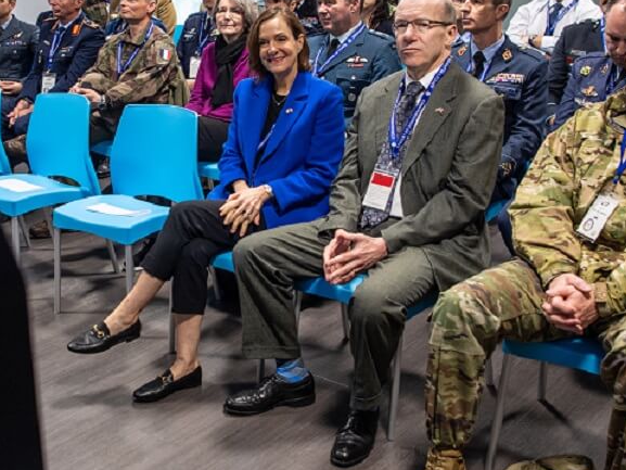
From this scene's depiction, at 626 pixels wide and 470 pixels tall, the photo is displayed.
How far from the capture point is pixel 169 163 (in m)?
3.35

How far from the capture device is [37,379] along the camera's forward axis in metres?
0.61

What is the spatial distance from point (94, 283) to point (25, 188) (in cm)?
55

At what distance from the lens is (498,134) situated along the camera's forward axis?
2.61 m

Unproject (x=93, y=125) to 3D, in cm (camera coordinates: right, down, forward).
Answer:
(-117, -58, 430)

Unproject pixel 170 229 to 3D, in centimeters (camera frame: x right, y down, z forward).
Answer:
(-49, -2, 281)

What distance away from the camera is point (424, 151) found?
261cm

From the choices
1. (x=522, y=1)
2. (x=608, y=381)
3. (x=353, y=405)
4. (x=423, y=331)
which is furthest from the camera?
(x=522, y=1)

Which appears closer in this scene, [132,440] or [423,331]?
[132,440]

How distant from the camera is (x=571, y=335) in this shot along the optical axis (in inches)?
89.4

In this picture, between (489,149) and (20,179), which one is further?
(20,179)

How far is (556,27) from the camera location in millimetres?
5200

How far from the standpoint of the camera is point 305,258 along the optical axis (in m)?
2.61

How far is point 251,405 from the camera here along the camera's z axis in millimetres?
2682

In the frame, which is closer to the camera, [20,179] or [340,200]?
[340,200]

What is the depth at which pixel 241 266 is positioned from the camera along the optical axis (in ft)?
8.59

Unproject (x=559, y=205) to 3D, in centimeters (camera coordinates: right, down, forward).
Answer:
(68, -8, 244)

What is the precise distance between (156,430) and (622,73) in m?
2.27

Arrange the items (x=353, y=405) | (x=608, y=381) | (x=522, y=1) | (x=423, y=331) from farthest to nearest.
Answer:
(x=522, y=1) > (x=423, y=331) > (x=353, y=405) > (x=608, y=381)

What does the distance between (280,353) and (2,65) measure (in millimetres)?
3580

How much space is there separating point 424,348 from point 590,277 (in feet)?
3.39

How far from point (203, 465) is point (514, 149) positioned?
5.85 ft

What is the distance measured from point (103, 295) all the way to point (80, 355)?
0.57 m
